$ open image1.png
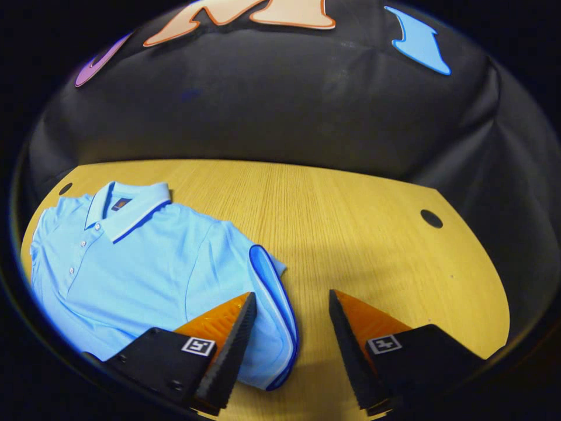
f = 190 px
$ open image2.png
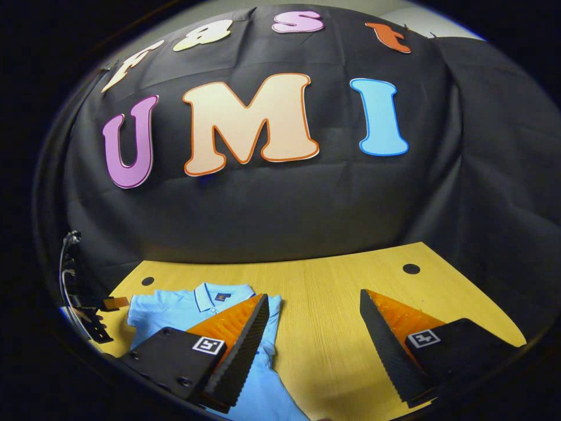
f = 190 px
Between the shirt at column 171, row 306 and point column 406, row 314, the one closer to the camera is point column 406, row 314.
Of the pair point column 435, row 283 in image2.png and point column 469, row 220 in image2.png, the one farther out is point column 469, row 220 in image2.png.
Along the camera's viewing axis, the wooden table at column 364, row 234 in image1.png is 21.1 centimetres out.
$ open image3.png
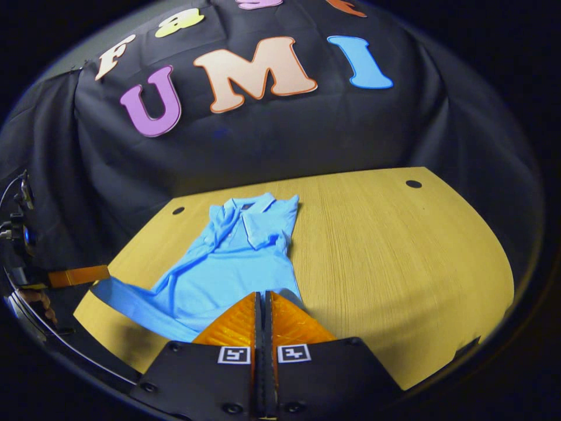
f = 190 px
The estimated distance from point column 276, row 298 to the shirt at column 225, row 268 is 23.0 centimetres.
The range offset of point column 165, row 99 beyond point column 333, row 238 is 10.0 centimetres.
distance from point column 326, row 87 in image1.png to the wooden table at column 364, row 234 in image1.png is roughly 27.5 centimetres
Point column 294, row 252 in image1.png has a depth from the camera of 18.4 centimetres.
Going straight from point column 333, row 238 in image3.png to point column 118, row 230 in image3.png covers 112.6 centimetres.
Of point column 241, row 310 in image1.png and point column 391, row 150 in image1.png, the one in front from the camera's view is point column 241, row 310 in image1.png.
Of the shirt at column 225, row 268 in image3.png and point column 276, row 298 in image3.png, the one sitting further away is the shirt at column 225, row 268 in image3.png.
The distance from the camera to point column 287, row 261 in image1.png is 17.4 centimetres.
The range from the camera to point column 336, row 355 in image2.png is 21.7 centimetres.
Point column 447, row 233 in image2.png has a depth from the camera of 56.9 centimetres.
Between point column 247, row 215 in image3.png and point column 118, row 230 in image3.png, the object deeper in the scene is point column 118, row 230 in image3.png.
